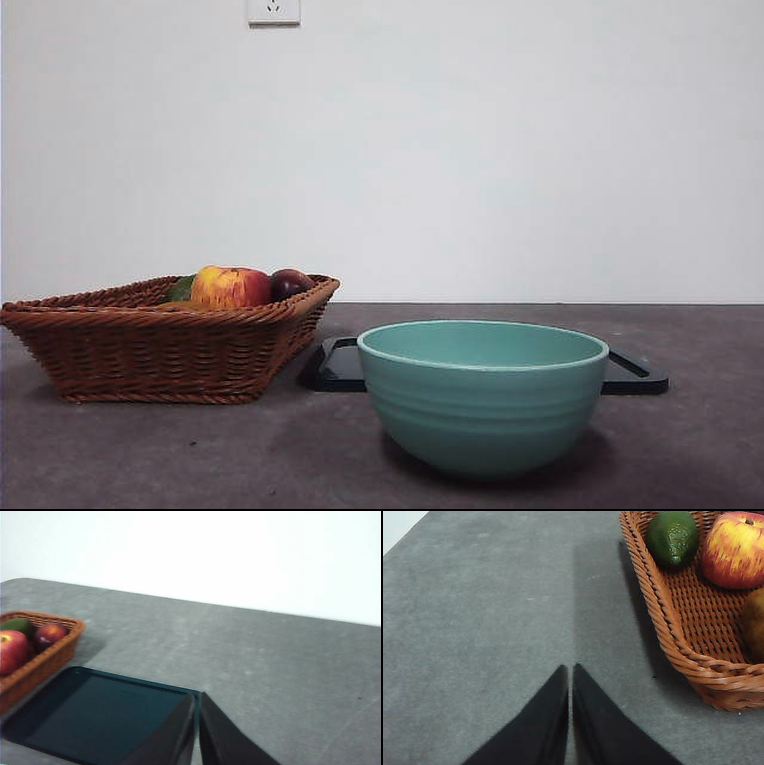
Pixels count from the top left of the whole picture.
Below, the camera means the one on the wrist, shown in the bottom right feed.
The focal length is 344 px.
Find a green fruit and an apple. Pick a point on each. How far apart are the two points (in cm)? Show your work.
Green fruit: at (671, 537), depth ≈ 35.2 cm
Apple: at (741, 550), depth ≈ 30.3 cm
Offset in the image plane ≈ 5.0 cm
Depth offset = 35.2 - 30.3 = 4.9 cm
Total distance = √(offset in the image plane² + depth offset²) = √(5.0² + 4.9²) = 7.0 cm
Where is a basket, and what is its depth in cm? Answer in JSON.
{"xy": [679, 637], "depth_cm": 21.7}
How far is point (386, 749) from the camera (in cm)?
23.0
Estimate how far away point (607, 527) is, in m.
0.525
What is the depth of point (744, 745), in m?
0.217
